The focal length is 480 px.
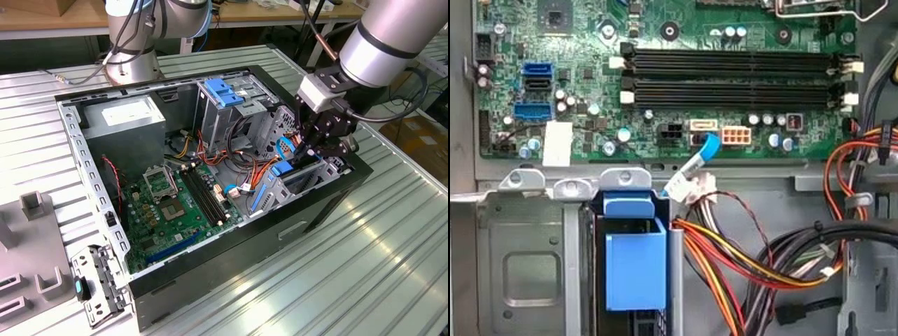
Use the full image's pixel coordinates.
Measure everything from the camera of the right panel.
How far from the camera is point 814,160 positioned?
0.33 m

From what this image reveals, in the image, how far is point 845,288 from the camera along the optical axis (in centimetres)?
28.0

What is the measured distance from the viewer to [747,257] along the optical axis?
0.25 m

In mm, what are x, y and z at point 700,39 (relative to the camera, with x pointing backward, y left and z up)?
(-310, -16, 81)

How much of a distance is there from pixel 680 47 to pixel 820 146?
11.2 centimetres

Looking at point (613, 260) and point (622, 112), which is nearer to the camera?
point (613, 260)

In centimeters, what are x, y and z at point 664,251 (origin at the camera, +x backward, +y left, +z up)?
(-16.0, 0.3, -2.8)

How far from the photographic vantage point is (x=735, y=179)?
322 mm

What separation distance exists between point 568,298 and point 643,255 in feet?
0.10

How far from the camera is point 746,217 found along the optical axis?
0.32 metres

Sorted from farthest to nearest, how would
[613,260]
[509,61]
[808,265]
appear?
1. [808,265]
2. [509,61]
3. [613,260]

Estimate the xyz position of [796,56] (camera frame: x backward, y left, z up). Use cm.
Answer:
(-31.6, -7.7, 7.0)

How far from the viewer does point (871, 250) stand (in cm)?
28.3

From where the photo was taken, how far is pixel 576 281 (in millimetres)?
156

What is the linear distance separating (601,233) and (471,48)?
0.578ft

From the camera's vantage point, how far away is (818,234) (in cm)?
28.1

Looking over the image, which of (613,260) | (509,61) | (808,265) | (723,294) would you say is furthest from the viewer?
(808,265)

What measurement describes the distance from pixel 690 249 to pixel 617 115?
97mm

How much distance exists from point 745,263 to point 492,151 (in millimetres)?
162

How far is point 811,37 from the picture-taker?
1.065 ft

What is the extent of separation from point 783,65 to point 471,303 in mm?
242

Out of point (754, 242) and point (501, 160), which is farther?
point (754, 242)

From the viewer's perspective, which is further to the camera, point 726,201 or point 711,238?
point 726,201
